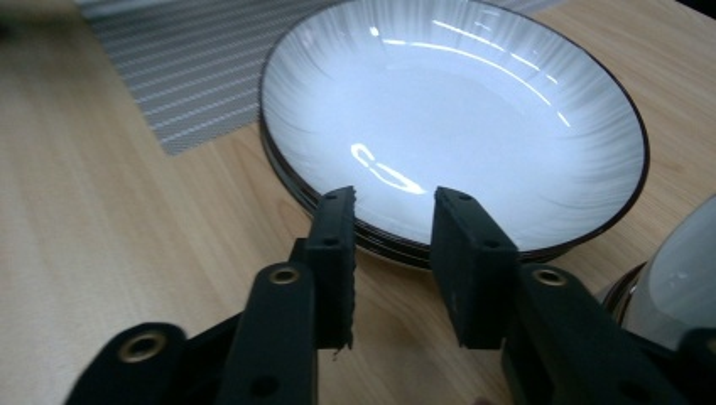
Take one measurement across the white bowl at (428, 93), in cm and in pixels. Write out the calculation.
Physical size ≈ 17.4 cm
Edge pixels: (265, 133), (644, 133)
Size in the image = 644 − 265 = 379 px
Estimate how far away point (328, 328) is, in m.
0.078
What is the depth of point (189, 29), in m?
0.263
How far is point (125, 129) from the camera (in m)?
0.203
